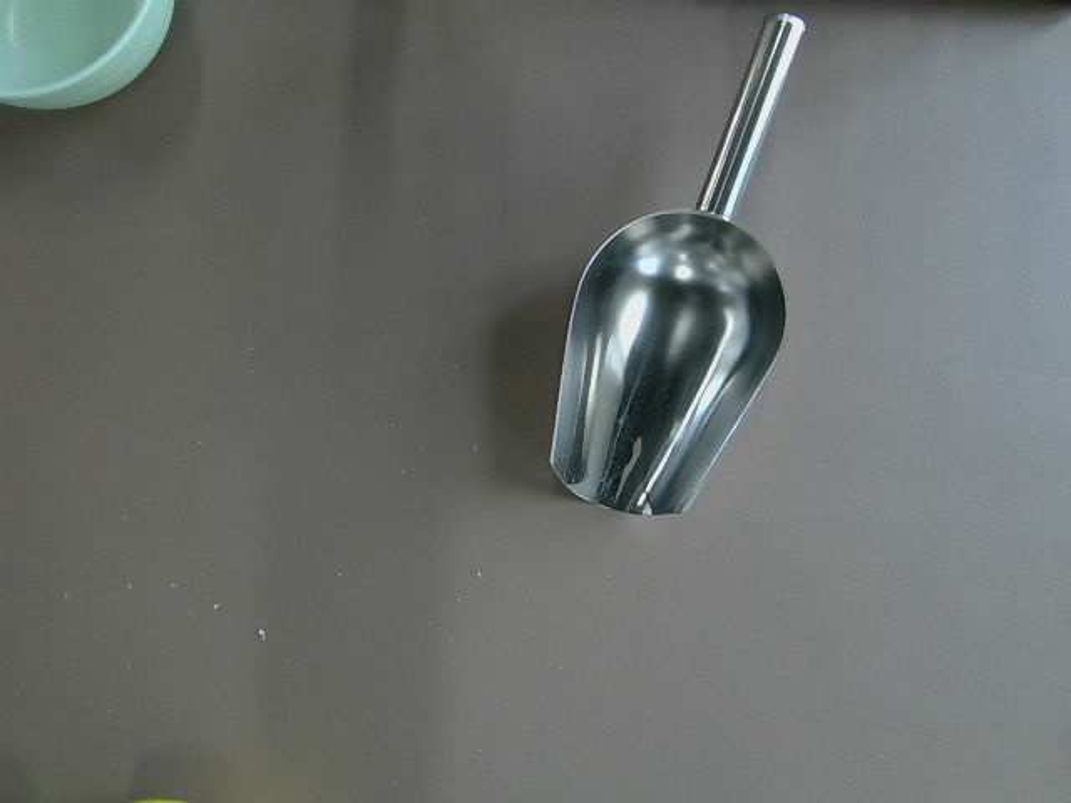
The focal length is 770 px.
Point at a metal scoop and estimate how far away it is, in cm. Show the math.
Position in the image: (678, 308)
Opposite edges: (616, 234), (781, 289)
Apparent size = sqrt((781 - 616)^2 + (289 - 234)^2) = 174 px
True size: about 7.8 cm
Depth = focal length * true size / apparent size = 770 * 7.8 / 174 = 34.5 cm
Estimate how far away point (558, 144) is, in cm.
39.6
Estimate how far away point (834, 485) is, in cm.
38.5
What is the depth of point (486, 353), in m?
0.392
